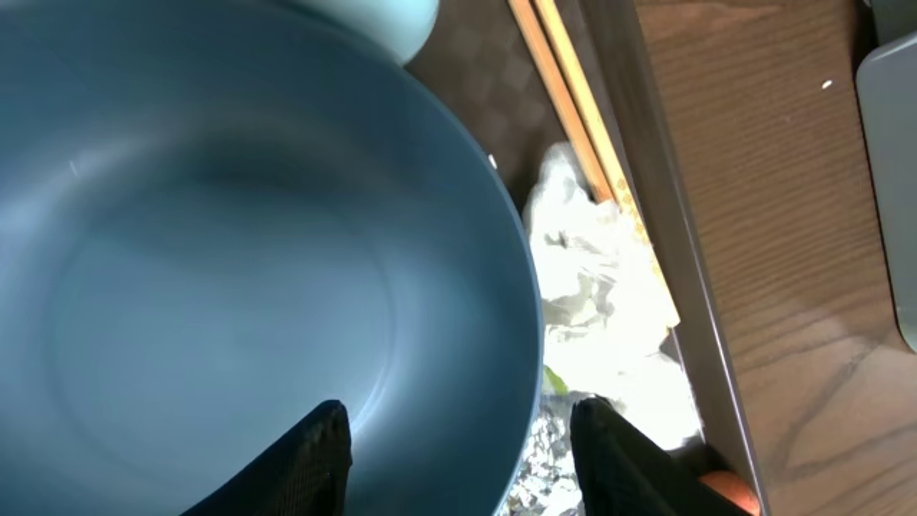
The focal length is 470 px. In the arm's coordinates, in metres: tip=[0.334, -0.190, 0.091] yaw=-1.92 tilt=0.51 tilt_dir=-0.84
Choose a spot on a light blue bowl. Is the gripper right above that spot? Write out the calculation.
Light blue bowl: at (265, 263)
Spot straight below the gripper: (402, 342)
Error right in the image: about -0.051 m
Error up in the image: about 0.031 m
Image right, in the arm's axes = (cos(yaw), sin(yaw)) = (cos(-1.92), sin(-1.92)) = (-0.342, -0.940)
Image up, in the arm's axes = (-sin(yaw), cos(yaw)) = (0.940, -0.342)
Move = error right * image right + error up * image up = -0.051 * (-0.342, -0.940) + 0.031 * (0.940, -0.342) = (0.047, 0.037) m
Goal = tip + move = (0.334, -0.190) + (0.047, 0.037) = (0.381, -0.153) m
Length of the move = sqrt(0.047^2 + 0.037^2) = 0.060 m
Lined up (within 0.02 m)? 0.060 >= 0.02, so no
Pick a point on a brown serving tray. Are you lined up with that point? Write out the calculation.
Brown serving tray: at (473, 65)
Spot straight below the gripper: (402, 342)
Error right in the image: about 0.030 m
Error up in the image: about 0.112 m
Image right, in the arm's axes = (cos(yaw), sin(yaw)) = (cos(-1.92), sin(-1.92)) = (-0.342, -0.940)
Image up, in the arm's axes = (-sin(yaw), cos(yaw)) = (0.940, -0.342)
Move = error right * image right + error up * image up = 0.030 * (-0.342, -0.940) + 0.112 * (0.940, -0.342) = (0.095, -0.067) m
Goal = tip + move = (0.334, -0.190) + (0.095, -0.067) = (0.429, -0.257) m
Length of the move = sqrt(0.095^2 + (-0.067)^2) = 0.116 m
Lined up (within 0.02 m)? 0.116 >= 0.02, so no
